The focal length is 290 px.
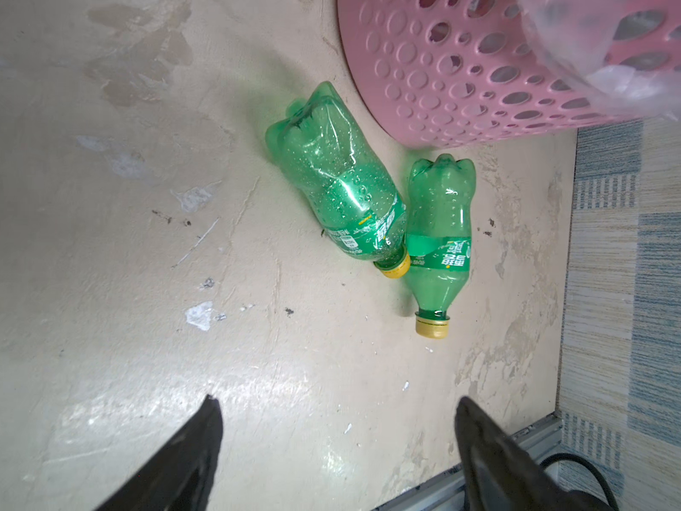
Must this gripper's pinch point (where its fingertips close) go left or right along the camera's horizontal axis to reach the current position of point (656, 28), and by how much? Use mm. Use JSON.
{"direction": "right", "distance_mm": 118}

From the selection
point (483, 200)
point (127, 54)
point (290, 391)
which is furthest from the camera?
point (483, 200)

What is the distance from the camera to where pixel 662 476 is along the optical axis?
1.701 ft

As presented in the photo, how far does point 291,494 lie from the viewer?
0.769 ft

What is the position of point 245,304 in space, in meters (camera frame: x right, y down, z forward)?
(-0.068, 0.032, 0.204)

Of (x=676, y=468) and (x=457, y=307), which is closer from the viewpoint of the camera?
(x=457, y=307)

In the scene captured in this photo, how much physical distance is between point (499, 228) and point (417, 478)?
0.33 meters

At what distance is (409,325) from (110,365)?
10.00 inches

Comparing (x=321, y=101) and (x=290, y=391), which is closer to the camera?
(x=321, y=101)

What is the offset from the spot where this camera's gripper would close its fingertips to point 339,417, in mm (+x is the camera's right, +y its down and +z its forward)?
(0, 87, 164)

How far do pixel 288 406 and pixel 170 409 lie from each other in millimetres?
84

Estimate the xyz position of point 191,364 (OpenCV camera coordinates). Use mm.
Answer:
(-95, 65, 185)

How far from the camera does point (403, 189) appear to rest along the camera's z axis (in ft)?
0.98

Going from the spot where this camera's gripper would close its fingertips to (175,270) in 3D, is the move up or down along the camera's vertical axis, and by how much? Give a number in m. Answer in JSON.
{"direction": "up", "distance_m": 0.040}

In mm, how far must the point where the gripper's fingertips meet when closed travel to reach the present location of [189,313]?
130

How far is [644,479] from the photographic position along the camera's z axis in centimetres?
53.5

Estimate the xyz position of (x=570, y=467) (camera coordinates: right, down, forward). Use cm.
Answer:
(47.5, 40.7, 60.3)

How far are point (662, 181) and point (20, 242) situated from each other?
90.2cm

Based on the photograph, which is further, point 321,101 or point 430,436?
point 430,436

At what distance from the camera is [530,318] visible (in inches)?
20.21

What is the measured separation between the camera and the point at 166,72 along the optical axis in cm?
16.8

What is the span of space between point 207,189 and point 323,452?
0.22m

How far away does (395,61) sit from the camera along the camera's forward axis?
0.20 meters

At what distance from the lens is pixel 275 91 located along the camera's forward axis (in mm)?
209

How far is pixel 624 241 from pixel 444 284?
59.4cm

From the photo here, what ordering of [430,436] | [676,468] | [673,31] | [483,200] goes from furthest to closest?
1. [676,468]
2. [483,200]
3. [430,436]
4. [673,31]

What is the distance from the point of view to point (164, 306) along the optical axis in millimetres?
174
